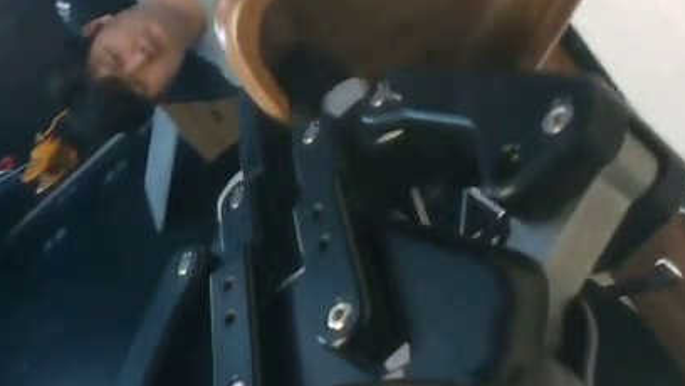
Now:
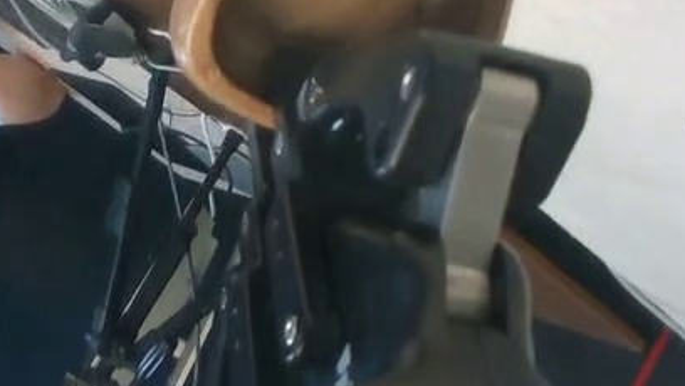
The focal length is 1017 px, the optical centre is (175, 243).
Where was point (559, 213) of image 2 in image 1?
out of view
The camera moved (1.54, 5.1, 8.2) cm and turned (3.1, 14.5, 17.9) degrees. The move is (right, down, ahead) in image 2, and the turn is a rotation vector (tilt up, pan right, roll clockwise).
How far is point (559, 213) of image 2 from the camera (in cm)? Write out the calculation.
In image 1: out of view, so can't triangulate
Estimated depth ≈ 77.7 cm
